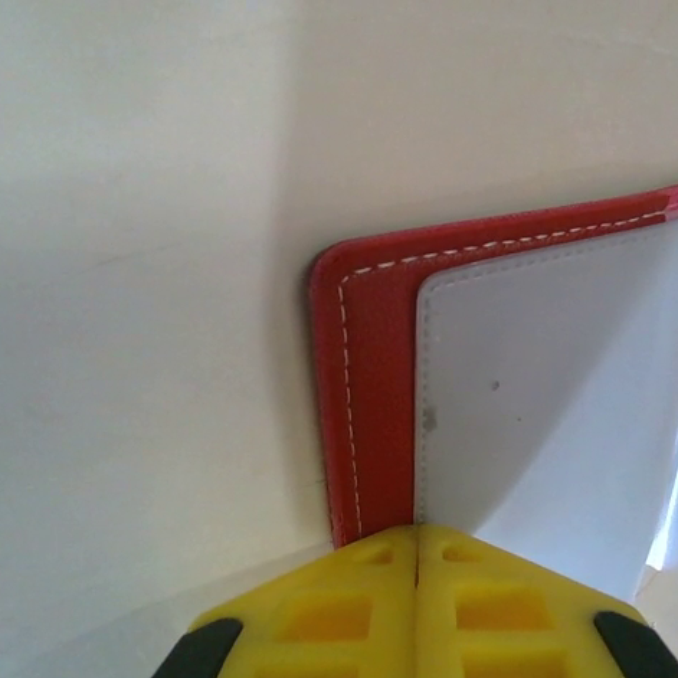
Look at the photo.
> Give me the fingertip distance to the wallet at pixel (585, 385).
I'd put it at 4.0cm.
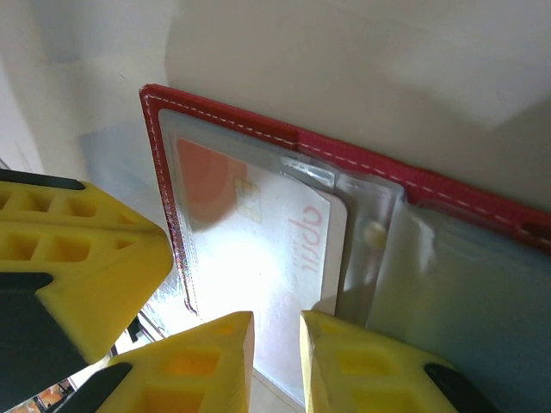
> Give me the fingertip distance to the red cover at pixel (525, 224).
I'd put it at 6.5cm.
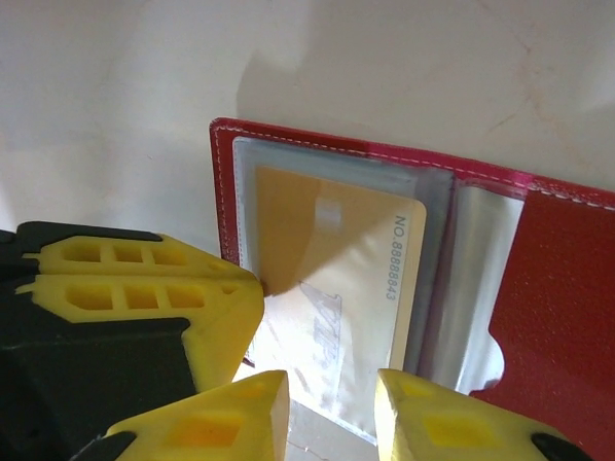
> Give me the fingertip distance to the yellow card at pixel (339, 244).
I'd put it at 4.0cm.
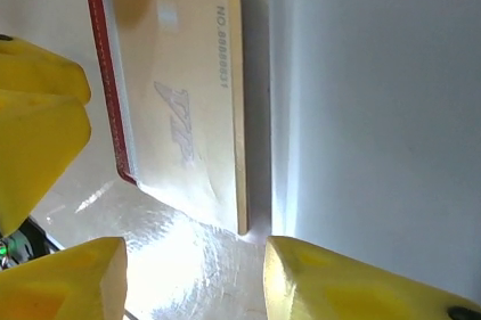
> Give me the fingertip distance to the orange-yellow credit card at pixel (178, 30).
I'd put it at 7.0cm.
